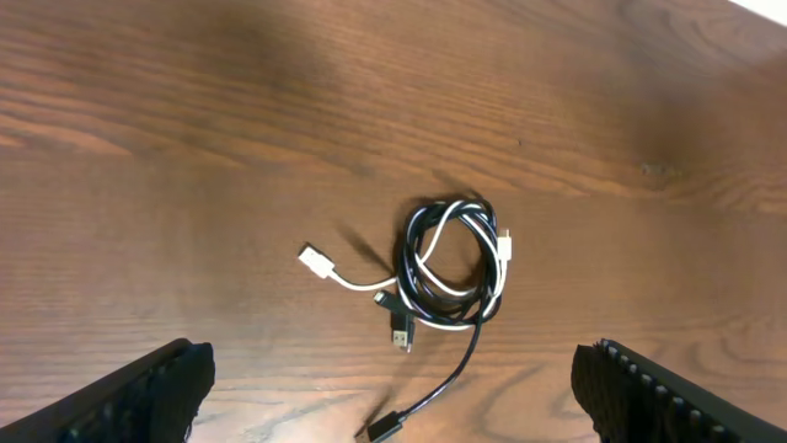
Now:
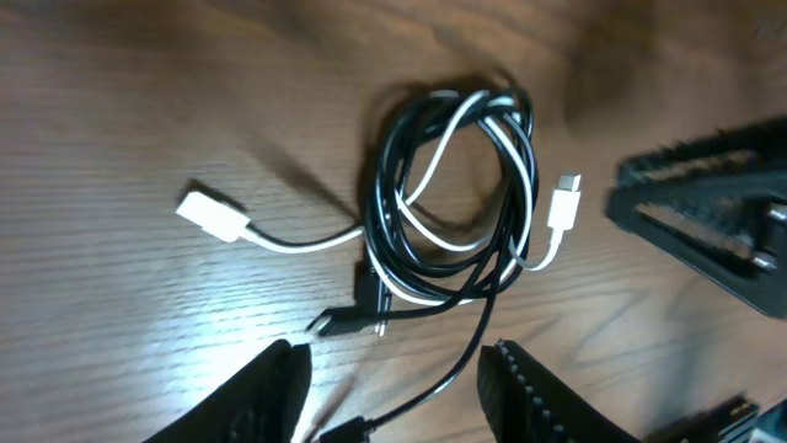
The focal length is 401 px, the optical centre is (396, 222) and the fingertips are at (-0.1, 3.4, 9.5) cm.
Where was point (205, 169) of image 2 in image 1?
[313, 237]
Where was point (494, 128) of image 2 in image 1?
[470, 221]
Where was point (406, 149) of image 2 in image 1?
[419, 231]
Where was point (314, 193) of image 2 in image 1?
[368, 256]
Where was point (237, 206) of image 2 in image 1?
[328, 258]
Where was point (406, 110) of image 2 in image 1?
[419, 209]
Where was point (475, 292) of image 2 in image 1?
[468, 321]
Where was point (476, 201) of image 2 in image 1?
[466, 269]
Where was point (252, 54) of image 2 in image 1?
[341, 182]
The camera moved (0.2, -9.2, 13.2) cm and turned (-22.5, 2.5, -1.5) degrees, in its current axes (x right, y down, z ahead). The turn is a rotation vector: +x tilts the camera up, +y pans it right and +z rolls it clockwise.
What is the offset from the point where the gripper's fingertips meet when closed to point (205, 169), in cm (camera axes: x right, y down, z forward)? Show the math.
Match in image 1: (313, 237)
Lens distortion: small
Without the rotation = (313, 237) rotated by (22.5, -2.5, 1.5) degrees = (290, 70)
Shift in y = 70 - 169 = -99 px
Pixels from centre = 70 - 222 = -152 px
Depth = (focal length * move down - pixels from centre * move ahead) / shift = (401 * (-9.2) - (-152) * 13.2) / (-99) = (-3689.2 - (-2006.4)) / (-99) = -1682.8 / (-99) = 17.0 cm
Right of the camera = (x - centre x) * depth / focal length = (205 - 396) * 17.0 / 401 = -8.1 cm
Down from the camera = (y - centre y) * depth / focal length = (169 - 222) * 17.0 / 401 = -2.2 cm
Offset = (right, down, depth) - fingertips = (-8.1, -2.2, 17.0) - (-0.1, 3.4, 9.5) = (-8.0, -5.6, 7.5) cm
Would closing now pinch that exact spot? no
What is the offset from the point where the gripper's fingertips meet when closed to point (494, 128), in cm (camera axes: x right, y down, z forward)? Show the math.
Match in image 1: (470, 221)
Lens distortion: small
Without the rotation = (470, 221) rotated by (22.5, -2.5, 1.5) degrees = (459, 57)
Shift in y = 57 - 128 = -71 px
Pixels from centre = 57 - 222 = -165 px
Depth = (focal length * move down - pixels from centre * move ahead) / shift = (401 * (-9.2) - (-165) * 13.2) / (-71) = (-3689.2 - (-2178)) / (-71) = -1511.2 / (-71) = 21.3 cm
Right of the camera = (x - centre x) * depth / focal length = (494 - 396) * 21.3 / 401 = 5.2 cm
Down from the camera = (y - centre y) * depth / focal length = (128 - 222) * 21.3 / 401 = -5.0 cm
Offset = (right, down, depth) - fingertips = (5.2, -5.0, 21.3) - (-0.1, 3.4, 9.5) = (5.3, -8.4, 11.8) cm
Would closing now pinch that exact spot? no
